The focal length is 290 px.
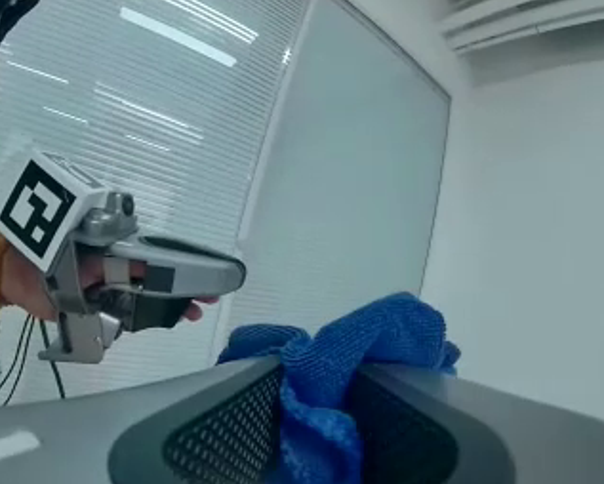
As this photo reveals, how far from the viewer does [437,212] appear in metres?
1.553

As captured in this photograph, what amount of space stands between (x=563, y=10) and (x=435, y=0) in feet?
2.725

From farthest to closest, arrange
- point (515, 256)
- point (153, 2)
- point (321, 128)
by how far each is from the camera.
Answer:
point (515, 256) > point (321, 128) > point (153, 2)

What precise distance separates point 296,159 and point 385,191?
0.502 meters

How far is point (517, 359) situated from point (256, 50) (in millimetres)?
1844

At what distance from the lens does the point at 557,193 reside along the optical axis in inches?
45.49

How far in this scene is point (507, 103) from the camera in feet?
4.772

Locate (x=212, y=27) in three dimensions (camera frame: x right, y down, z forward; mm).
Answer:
(-333, -753, 853)

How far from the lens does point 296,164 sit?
107.6 centimetres

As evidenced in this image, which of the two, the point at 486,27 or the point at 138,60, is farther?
the point at 486,27

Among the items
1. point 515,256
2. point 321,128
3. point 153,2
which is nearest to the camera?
point 153,2

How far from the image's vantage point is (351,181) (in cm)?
121.5

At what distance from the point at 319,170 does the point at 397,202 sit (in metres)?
0.483

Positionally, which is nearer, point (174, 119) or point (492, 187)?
point (174, 119)

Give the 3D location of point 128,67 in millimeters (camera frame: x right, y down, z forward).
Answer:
(-558, -535, 749)

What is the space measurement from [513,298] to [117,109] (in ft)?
6.206

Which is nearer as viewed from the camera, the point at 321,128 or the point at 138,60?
the point at 138,60

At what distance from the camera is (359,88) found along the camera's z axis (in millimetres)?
1199

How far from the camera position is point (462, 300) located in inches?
60.59

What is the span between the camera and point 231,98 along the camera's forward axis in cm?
92.7

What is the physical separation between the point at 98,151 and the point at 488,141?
2005 mm

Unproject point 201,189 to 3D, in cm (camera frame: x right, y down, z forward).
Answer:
(-33.2, -16.8, 91.4)

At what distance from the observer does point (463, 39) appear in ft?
4.642
